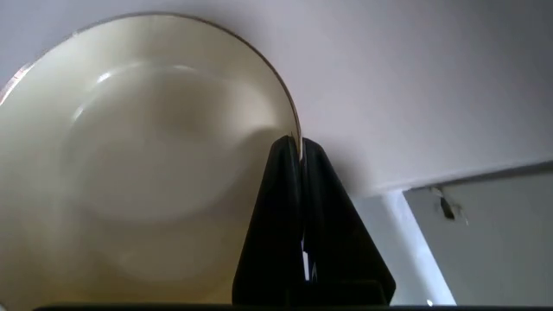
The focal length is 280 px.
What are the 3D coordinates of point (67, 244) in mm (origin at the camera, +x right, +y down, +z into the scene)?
(-115, 49, 154)

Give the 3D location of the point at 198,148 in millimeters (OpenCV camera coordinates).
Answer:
(-46, -4, 167)

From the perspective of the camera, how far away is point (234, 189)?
0.520 ft

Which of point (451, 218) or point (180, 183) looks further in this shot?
point (451, 218)

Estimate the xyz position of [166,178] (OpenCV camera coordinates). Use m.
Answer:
(-0.064, 0.014, 0.165)

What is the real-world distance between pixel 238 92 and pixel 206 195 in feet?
0.20

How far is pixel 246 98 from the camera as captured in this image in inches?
6.30

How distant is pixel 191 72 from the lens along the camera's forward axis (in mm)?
167

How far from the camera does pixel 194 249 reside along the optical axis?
155 mm

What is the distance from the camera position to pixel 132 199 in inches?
6.39

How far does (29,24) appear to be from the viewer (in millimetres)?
181

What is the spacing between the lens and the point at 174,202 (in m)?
0.16

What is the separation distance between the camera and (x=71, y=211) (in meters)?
0.16

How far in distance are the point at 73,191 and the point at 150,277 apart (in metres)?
0.07

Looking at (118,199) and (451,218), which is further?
(451,218)

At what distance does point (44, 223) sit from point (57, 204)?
0.037 feet

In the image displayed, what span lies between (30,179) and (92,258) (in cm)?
5.5

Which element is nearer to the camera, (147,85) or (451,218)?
(147,85)

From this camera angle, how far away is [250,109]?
0.16m

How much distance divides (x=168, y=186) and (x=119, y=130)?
1.83 inches

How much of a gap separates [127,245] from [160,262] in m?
0.02
